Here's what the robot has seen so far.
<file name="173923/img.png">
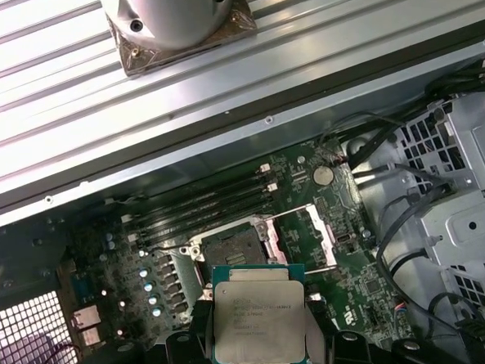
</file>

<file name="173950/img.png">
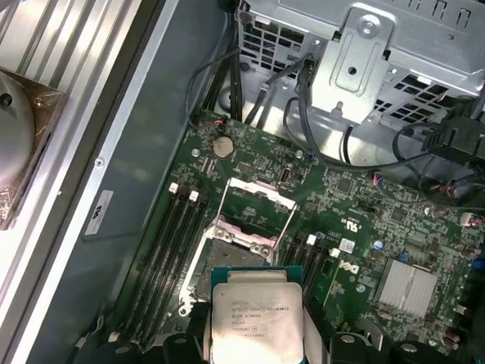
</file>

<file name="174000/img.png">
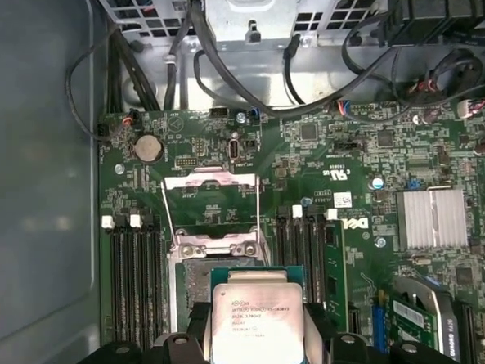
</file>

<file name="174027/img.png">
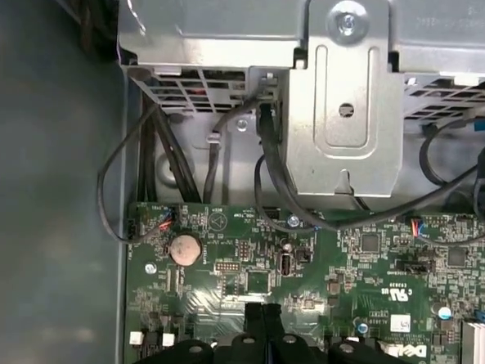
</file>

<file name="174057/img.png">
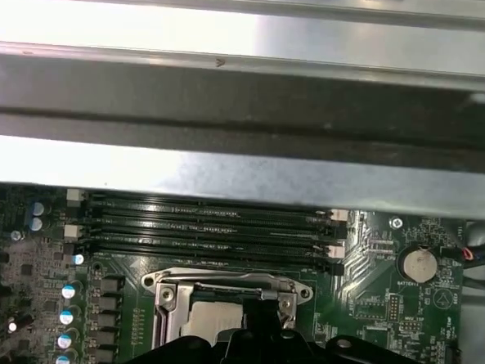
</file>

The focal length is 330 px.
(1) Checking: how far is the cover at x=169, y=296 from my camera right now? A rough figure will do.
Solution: 19 centimetres
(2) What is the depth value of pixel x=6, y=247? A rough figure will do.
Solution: 19 centimetres
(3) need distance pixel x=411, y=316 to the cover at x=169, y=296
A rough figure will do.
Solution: 15 centimetres
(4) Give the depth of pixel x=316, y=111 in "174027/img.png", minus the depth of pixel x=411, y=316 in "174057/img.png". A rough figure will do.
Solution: -6 centimetres
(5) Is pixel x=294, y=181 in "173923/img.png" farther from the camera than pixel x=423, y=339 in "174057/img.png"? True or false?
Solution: true
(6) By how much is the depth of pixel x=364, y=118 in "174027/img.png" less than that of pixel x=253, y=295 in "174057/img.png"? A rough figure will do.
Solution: 5 centimetres
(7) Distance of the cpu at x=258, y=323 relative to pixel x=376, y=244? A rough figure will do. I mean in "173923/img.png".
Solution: 21 centimetres
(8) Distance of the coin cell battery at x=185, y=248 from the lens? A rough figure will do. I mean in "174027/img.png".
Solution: 21 centimetres
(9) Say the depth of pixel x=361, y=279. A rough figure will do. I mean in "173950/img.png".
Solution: 31 centimetres
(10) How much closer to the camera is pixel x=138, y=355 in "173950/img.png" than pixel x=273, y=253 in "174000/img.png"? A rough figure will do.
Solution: 14 centimetres
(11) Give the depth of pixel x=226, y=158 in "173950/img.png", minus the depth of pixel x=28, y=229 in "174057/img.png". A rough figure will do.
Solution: 12 centimetres
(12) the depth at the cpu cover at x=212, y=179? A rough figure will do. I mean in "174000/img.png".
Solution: 24 centimetres
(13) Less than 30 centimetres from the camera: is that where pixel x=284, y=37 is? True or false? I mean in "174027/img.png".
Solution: true
